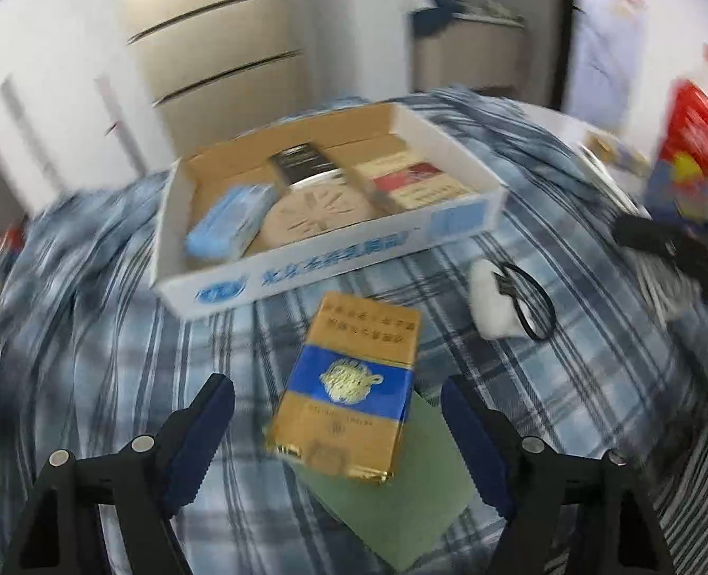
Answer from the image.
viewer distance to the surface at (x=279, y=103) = 98cm
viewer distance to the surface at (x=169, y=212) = 22cm
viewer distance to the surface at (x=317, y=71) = 140cm
